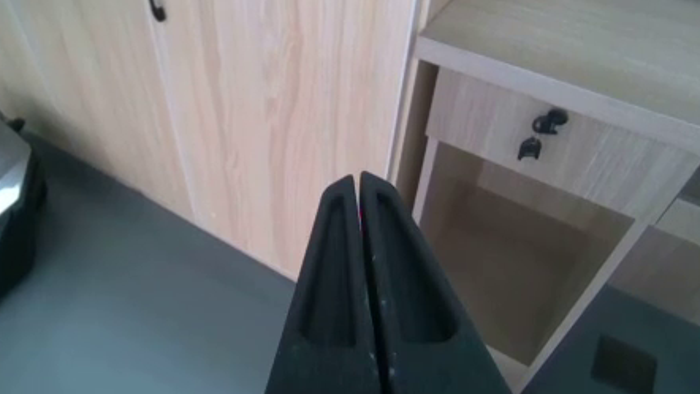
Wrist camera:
What's the depth to the point at x=504, y=222?

Approximately 41 in.

Under 80 in from the camera, the point at x=46, y=227? Answer yes or no.

yes

Work out how far the point at x=675, y=160 is from the point at x=502, y=190.

About 21 in apart.

The point at x=556, y=87 and the point at x=564, y=217: which is further from the camera?

The point at x=564, y=217 is the farther one.

Taking 40 in as the threshold, is the point at x=675, y=160 beyond it from the camera? Answer yes or no.

no

What's the depth of the point at x=526, y=100 in this frame?

Maybe 22 in.

